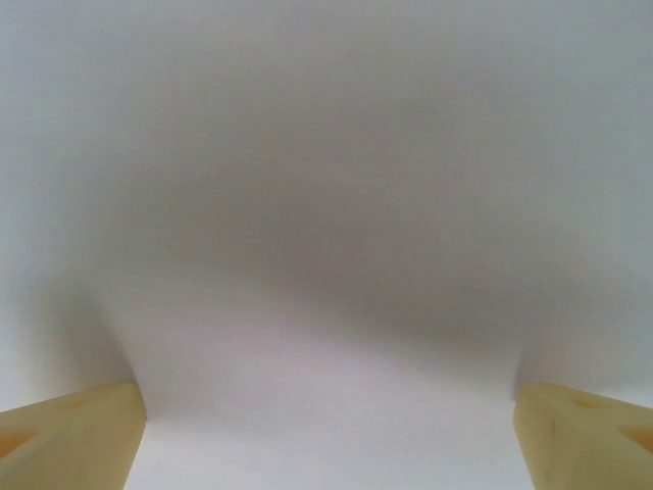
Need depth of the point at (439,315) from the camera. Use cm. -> approximately 8.8 centimeters
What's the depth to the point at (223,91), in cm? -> approximately 6.7 centimeters
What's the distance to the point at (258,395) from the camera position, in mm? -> approximately 95 millimeters
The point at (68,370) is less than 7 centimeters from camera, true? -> no
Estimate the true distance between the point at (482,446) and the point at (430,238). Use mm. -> approximately 64 millimeters
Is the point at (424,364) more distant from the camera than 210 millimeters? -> no
